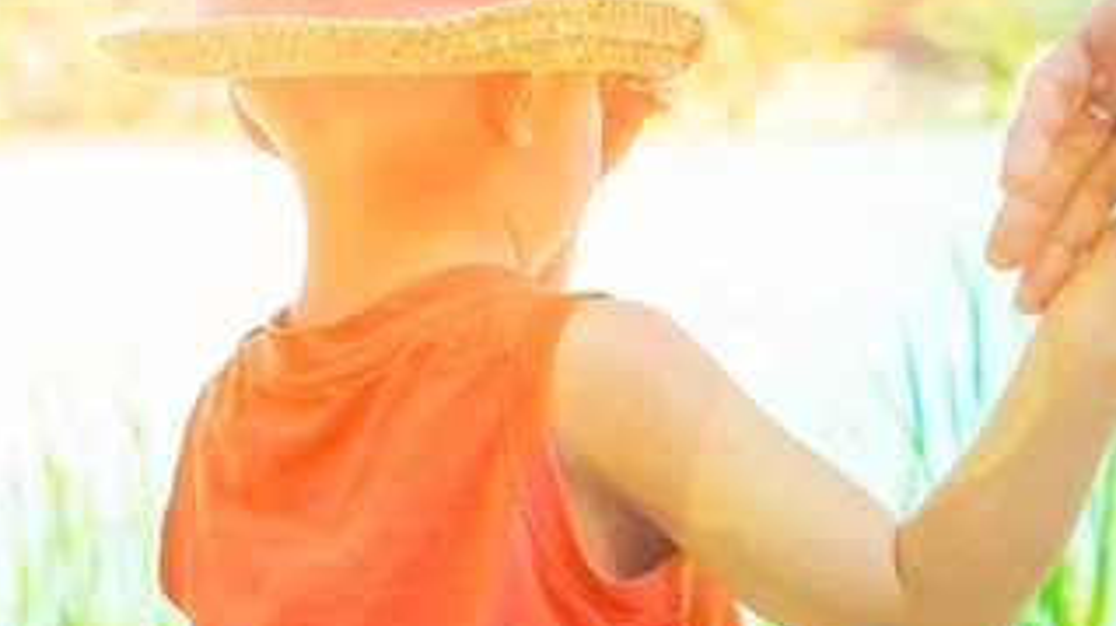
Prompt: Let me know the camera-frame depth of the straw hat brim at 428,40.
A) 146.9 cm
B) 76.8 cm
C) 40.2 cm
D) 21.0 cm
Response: A

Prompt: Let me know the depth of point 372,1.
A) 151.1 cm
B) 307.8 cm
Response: A

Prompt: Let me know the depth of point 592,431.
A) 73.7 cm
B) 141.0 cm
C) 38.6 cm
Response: B

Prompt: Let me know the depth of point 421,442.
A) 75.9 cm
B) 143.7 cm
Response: B

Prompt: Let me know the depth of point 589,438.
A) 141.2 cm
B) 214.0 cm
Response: A

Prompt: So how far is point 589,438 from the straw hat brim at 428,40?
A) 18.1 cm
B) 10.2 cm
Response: A

